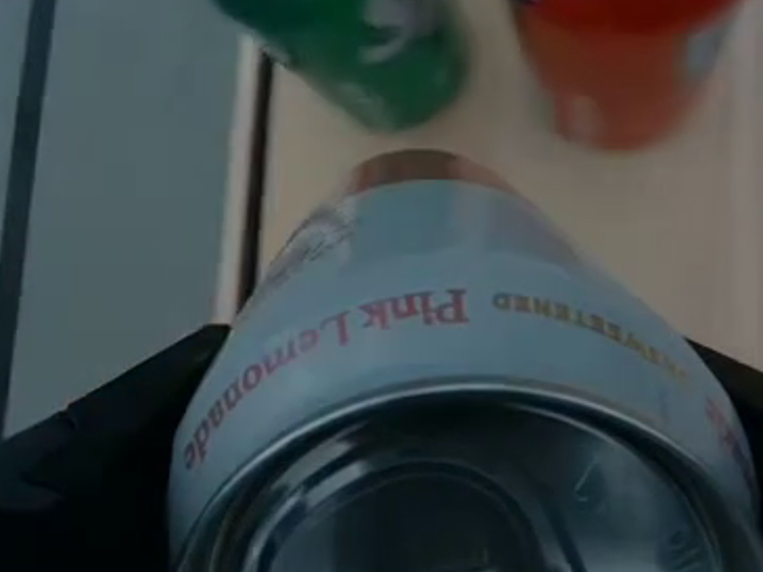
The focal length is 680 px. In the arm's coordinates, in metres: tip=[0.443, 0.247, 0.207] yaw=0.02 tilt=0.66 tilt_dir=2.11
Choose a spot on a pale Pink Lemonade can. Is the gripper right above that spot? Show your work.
Pale Pink Lemonade can: at (465, 387)
Spot straight below the gripper: (437, 362)
Offset right in the picture: about 0.017 m
Offset up in the picture: about -0.004 m
Picture right, in the arm's axes = (cos(yaw), sin(yaw)) = (cos(0.02), sin(0.02)) = (1.000, 0.020)
Picture up, in the arm's axes = (-sin(yaw), cos(yaw)) = (-0.020, 1.000)
Move = offset right * picture right + offset up * picture up = 0.017 * (1.000, 0.020) + (-0.004) * (-0.020, 1.000) = (0.017, -0.004) m
New position = tip + move = (0.443, 0.247) + (0.017, -0.004) = (0.460, 0.243) m
Length of the move = sqrt(0.017^2 + (-0.004)^2) = 0.017 m
Lined up (within 0.02 m)? 0.017 < 0.02, so yes
